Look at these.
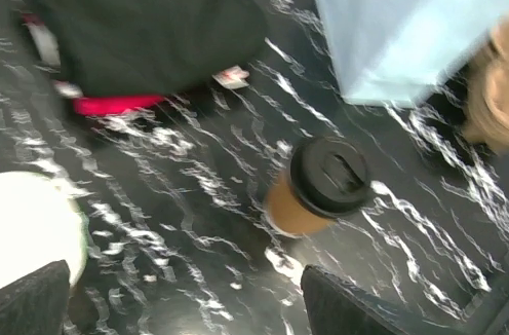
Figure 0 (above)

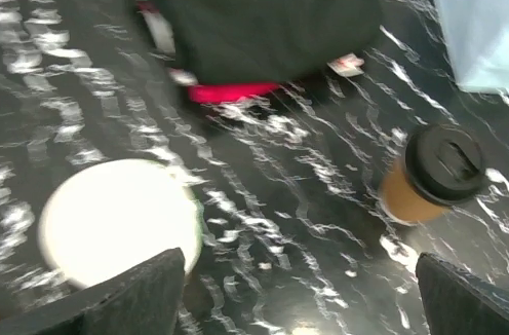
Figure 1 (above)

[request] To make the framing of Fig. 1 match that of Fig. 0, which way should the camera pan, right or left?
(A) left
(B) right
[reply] (B)
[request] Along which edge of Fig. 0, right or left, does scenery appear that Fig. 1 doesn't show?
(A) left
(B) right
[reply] (B)
